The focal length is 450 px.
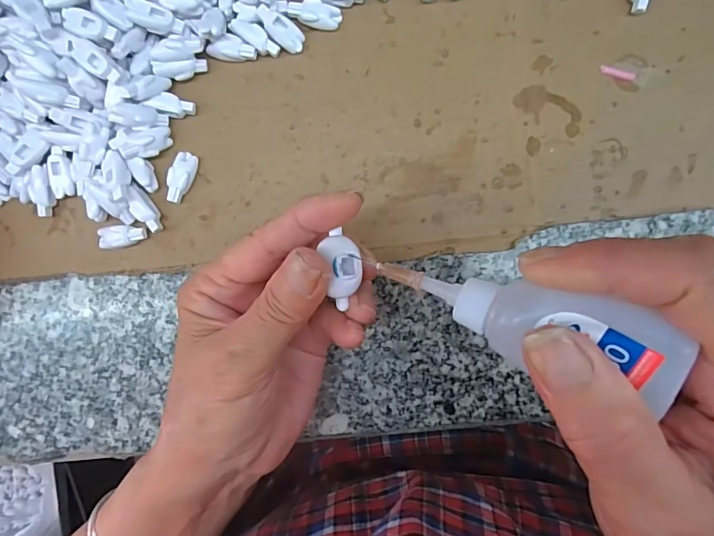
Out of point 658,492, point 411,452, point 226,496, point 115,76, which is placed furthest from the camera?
point 411,452

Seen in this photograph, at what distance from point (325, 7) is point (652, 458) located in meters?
0.25

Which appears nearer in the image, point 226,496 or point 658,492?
point 658,492

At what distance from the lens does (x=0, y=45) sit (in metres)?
0.23

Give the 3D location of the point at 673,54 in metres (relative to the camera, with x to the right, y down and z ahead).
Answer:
(0.169, -0.114, 0.248)

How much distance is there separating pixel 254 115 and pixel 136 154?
68 mm

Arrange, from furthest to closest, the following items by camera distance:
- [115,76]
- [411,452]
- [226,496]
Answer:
1. [411,452]
2. [115,76]
3. [226,496]

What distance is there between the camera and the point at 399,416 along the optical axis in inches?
9.99

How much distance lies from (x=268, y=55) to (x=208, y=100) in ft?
0.14

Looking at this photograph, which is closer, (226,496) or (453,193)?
(226,496)

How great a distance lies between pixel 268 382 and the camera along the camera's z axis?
6.94 inches

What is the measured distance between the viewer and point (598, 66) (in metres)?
0.25

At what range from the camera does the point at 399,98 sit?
253 millimetres

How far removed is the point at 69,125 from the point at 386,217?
17.7 cm

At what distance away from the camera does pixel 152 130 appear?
24.4cm

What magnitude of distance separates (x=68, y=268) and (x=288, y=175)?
0.464 feet

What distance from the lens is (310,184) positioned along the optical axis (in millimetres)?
254

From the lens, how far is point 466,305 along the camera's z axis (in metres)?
0.15

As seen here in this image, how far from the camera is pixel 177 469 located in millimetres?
180

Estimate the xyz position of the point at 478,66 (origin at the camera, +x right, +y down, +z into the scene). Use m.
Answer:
(0.067, -0.111, 0.252)

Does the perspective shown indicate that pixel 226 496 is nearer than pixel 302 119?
Yes

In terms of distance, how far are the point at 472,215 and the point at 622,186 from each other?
8.0cm

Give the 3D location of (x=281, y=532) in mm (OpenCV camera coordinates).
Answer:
(-34, 118, 201)
